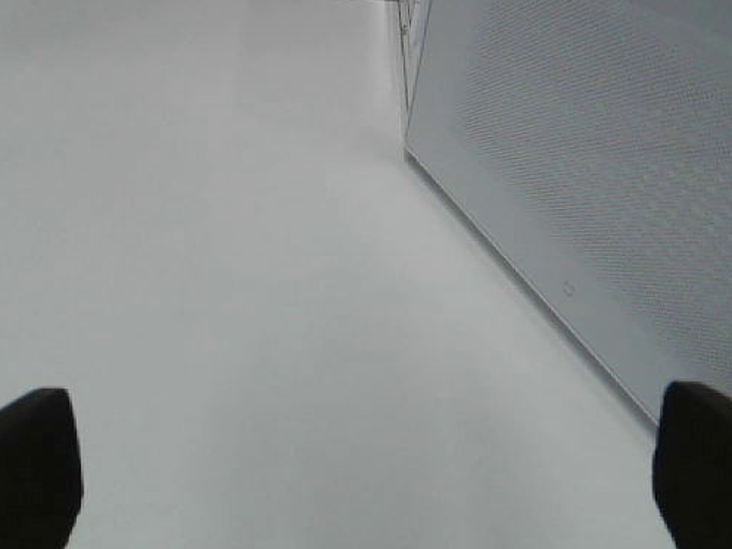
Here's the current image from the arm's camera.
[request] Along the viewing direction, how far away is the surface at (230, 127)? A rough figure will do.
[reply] approximately 57 cm
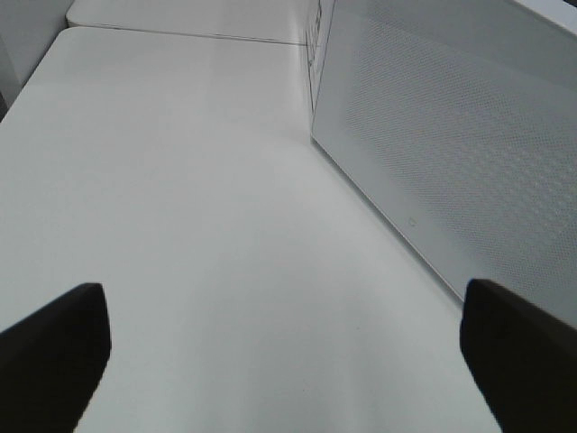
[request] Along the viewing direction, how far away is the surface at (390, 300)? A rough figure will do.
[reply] approximately 42 cm
